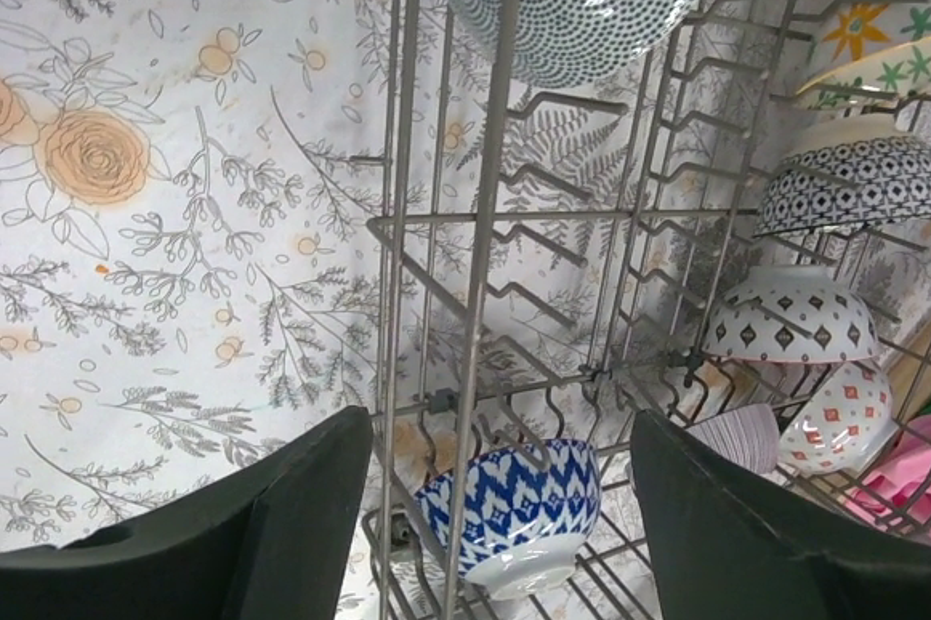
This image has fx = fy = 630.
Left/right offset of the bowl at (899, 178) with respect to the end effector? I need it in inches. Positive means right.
8.3
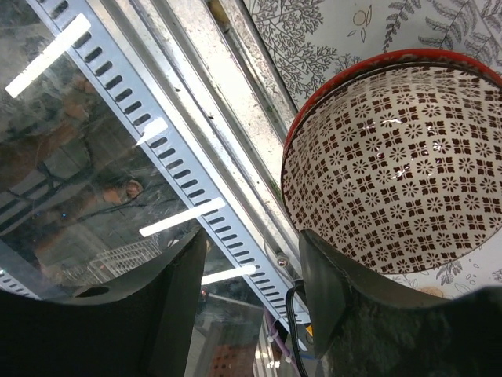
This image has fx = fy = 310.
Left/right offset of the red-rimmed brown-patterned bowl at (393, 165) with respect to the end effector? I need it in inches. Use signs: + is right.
3.5
